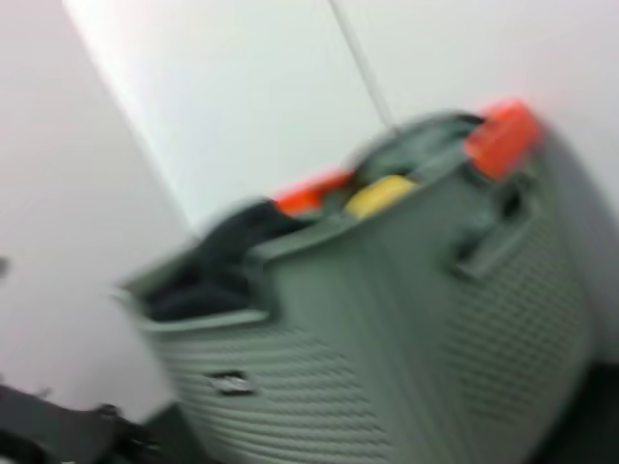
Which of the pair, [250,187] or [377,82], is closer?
[377,82]

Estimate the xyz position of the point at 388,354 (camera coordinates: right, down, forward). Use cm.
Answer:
(4.1, 6.9, 33.4)

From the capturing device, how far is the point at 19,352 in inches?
27.02

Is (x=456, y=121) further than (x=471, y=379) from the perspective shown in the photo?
Yes

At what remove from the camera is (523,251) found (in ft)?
1.30

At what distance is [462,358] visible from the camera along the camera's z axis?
0.35 m

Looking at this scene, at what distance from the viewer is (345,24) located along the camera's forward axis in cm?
52.6

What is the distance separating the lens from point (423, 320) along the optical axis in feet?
1.09

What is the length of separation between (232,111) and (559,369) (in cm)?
44.5

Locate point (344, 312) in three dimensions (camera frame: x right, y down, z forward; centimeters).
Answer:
(1.6, 4.5, 33.2)

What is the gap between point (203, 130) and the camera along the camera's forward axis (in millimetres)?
724

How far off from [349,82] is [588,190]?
236 mm

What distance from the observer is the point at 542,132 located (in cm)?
44.0

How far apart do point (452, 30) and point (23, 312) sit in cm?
56.8

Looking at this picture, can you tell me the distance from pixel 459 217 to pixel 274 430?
21.3 cm

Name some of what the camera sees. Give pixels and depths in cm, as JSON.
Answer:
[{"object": "white wall", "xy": [242, 86], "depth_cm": 65.4}, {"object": "box", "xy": [387, 328], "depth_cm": 32.8}]

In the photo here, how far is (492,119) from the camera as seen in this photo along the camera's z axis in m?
0.43

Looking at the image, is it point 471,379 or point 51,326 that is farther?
point 51,326
